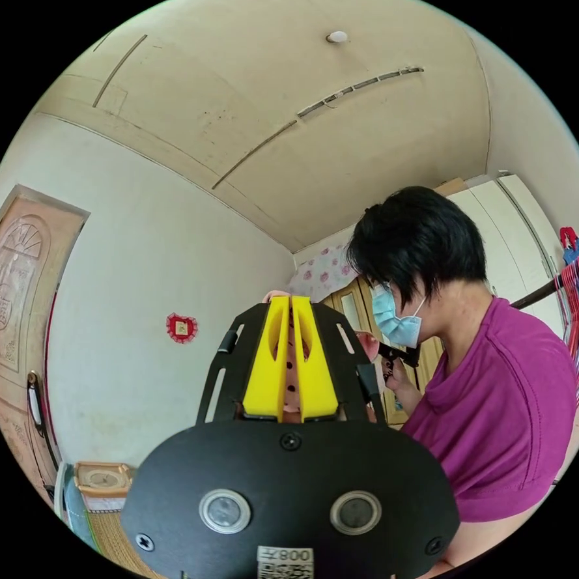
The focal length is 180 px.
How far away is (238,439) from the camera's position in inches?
1.71

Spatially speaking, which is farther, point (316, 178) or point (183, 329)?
point (316, 178)

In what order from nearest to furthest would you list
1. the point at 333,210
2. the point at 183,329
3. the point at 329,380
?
the point at 329,380 < the point at 183,329 < the point at 333,210

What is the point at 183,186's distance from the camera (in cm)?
185.8

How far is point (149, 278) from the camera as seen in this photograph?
137.7 cm

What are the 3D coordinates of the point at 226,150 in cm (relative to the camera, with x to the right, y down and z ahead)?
(-68.3, -153.9, 163.2)

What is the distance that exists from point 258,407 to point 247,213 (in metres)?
2.873

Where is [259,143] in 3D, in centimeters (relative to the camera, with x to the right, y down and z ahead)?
(-32.1, -157.5, 161.1)

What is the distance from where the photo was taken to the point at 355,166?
193.7 cm

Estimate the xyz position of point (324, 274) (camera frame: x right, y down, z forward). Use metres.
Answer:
(0.508, -0.220, 2.625)

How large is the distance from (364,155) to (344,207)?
926 millimetres

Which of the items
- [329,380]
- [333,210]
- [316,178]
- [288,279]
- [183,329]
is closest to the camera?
[329,380]

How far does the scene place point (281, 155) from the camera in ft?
5.825

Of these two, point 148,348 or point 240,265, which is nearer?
point 148,348

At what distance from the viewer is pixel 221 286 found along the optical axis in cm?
205.4

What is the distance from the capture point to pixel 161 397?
114.5 centimetres

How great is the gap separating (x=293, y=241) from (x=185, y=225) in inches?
78.21

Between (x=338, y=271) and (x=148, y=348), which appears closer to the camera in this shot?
(x=148, y=348)

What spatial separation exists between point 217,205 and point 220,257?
78.6cm

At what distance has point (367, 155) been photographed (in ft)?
5.838

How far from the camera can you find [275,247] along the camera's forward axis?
3210 mm

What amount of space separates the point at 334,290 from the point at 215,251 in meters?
1.635

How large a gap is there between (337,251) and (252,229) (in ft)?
4.406
